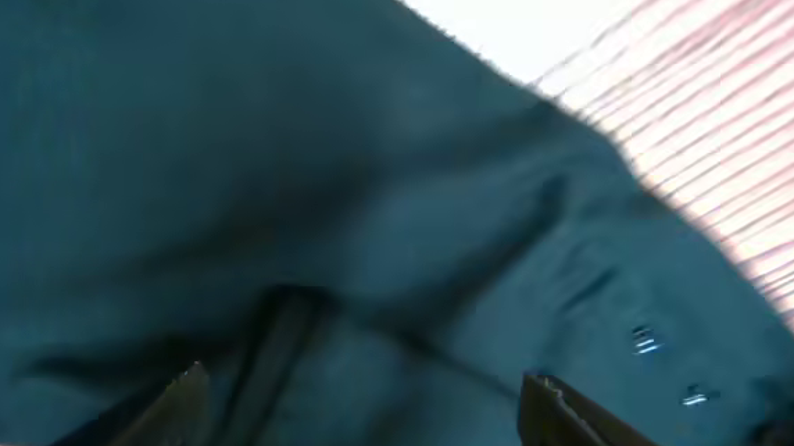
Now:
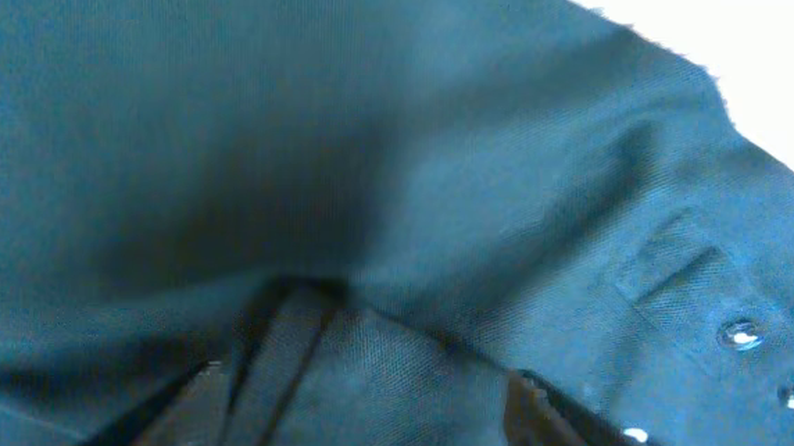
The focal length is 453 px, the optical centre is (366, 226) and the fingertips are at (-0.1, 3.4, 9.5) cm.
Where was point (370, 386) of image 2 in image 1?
[347, 375]
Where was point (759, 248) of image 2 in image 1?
[650, 269]
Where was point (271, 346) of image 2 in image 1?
[268, 342]
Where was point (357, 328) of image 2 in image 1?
[336, 329]
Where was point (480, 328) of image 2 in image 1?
[439, 331]
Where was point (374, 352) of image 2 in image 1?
[349, 348]
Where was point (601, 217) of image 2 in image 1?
[528, 244]
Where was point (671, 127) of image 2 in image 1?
[578, 178]
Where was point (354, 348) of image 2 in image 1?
[334, 345]
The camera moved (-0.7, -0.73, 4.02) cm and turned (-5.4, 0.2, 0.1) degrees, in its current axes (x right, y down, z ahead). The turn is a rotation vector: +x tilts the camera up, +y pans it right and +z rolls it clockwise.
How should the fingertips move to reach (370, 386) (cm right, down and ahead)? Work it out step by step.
Same point in image 1: (347, 375)
Lens distortion: small
With the camera's turn undone = (347, 375) rotated by (5.4, -0.2, -0.1) degrees = (346, 329)
Disparity in y = 329 - 386 = -57 px
Pixels from centre = 329 - 226 = 103 px
Depth = (focal length · move down - pixels from centre · move ahead) / disparity = (453 · (-0.73) - 103 · 4.02) / (-57) = (-330.69 - 414.06) / (-57) = -744.75 / (-57) = 13.1 cm
Right of the camera = (x - centre x) · depth / focal length = (370 - 366) · 13.1 / 453 = 0.1 cm
Down from the camera = (y - centre y) · depth / focal length = (386 - 226) · 13.1 / 453 = 4.6 cm
From the fingertips = (right, down, depth) - fingertips = (0.1, 4.6, 13.1) - (-0.1, 3.4, 9.5) = (0.2, 1.2, 3.6) cm
Between the fingers? no
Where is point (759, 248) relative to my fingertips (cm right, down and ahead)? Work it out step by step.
Same point in image 1: (650, 269)
Lens distortion: small
With the camera's turn undone = (650, 269) rotated by (5.4, -0.2, -0.1) degrees = (647, 226)
Disparity in x = 647 - 759 = -112 px
Pixels from centre = 647 - 366 = 281 px
Depth = (focal length · move right - pixels from centre · move ahead) / disparity = (453 · (-0.7) - 281 · 4.02) / (-112) = (-317.1 - 1129.62) / (-112) = -1446.72 / (-112) = 12.9 cm
Right of the camera ≈ 11.4 cm
Down from the camera ≈ 0.6 cm
From the fingertips = (right, down, depth) - fingertips = (11.4, 0.6, 12.9) - (-0.1, 3.4, 9.5) = (11.5, -2.8, 3.4) cm
Between the fingers? no
